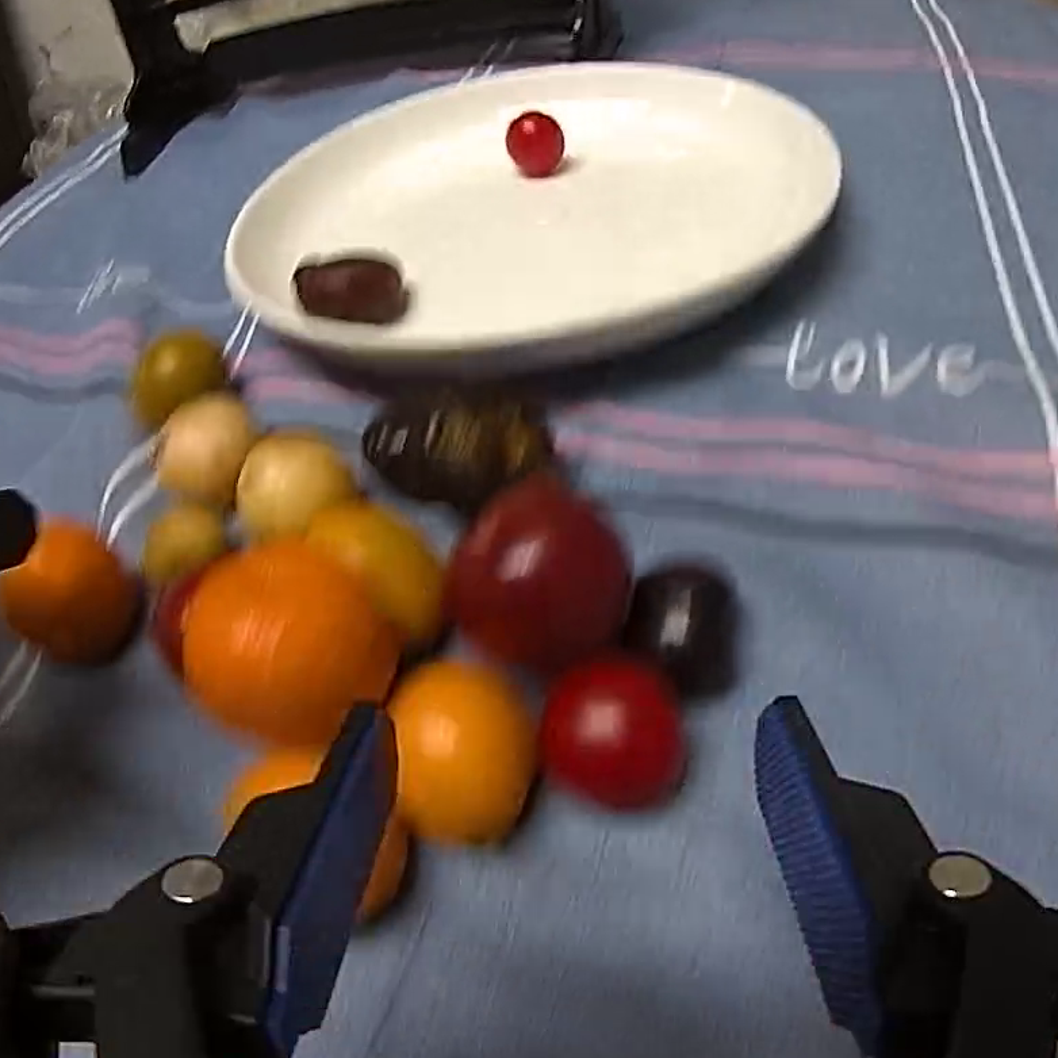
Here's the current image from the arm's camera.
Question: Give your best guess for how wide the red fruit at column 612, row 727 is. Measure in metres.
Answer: 0.030

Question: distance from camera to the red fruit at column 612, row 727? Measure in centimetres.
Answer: 16.5

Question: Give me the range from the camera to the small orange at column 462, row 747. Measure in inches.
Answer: 6.3

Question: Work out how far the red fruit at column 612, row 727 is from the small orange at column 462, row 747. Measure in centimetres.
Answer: 3.1

